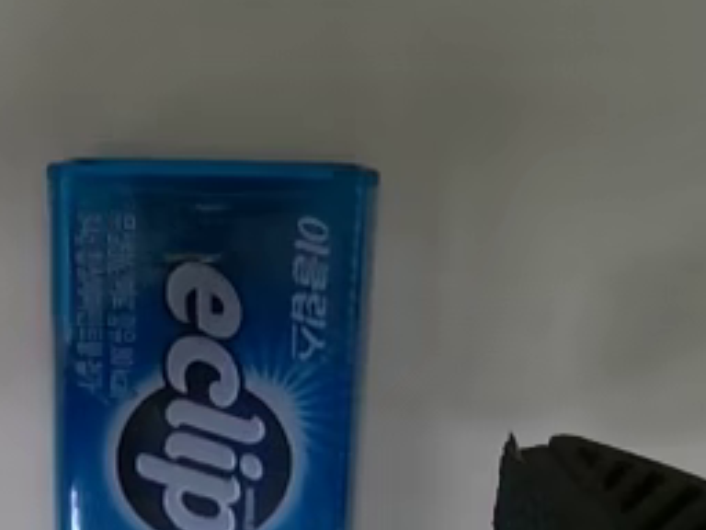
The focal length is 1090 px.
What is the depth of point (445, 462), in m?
0.160
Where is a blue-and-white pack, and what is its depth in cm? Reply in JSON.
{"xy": [210, 280], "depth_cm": 13.0}
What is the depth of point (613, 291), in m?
0.152
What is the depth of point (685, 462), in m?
0.158
